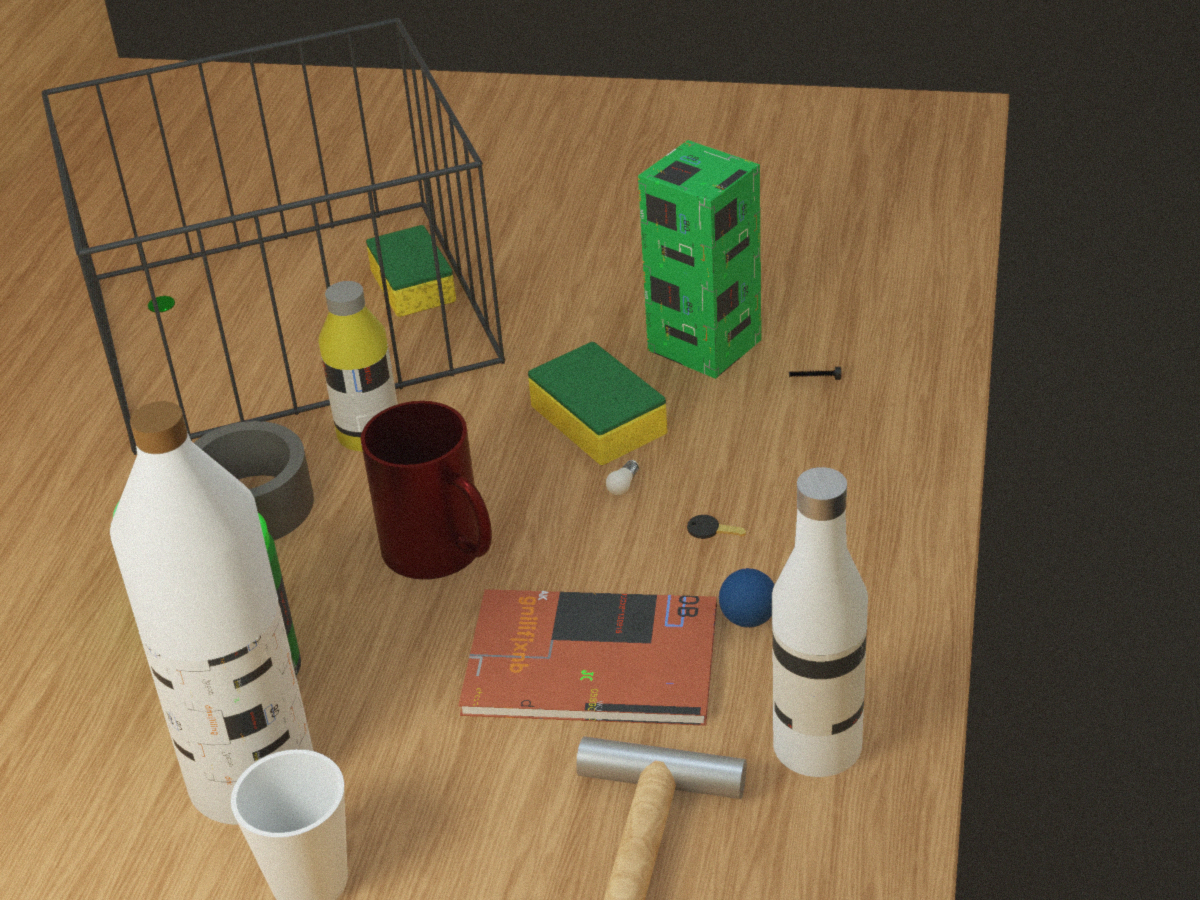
Relative to the camera, the key @ <710, 527> sits at a depth of 4.7 ft.
The distance of the key @ <710, 527> from the bottle @ <354, 362> is about 1.0 ft.
The range from the camera to point <986, 403> is 5.1 ft.
The distance from point <322, 549> to point <326, 206> is 1.7 ft.
Going straight from point <726, 354> to point <986, 403> covers 0.7 ft.
The estimated depth of the bottle @ <354, 362> from the camera is 4.9 ft.
The depth at point <322, 549> is 4.8 ft.
Point <1119, 582> and point <271, 560> sit about 5.0 ft from each other.
